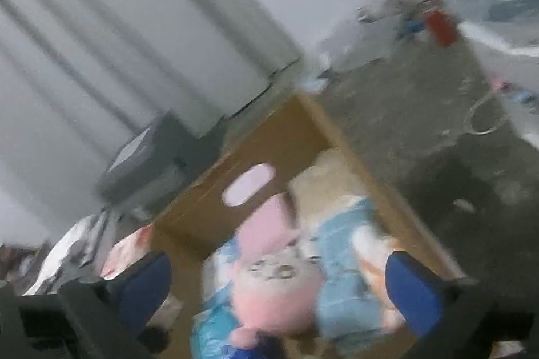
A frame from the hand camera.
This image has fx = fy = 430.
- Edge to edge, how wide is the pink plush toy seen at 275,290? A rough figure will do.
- 9 cm
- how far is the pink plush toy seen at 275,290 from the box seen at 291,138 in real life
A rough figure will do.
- 23 cm
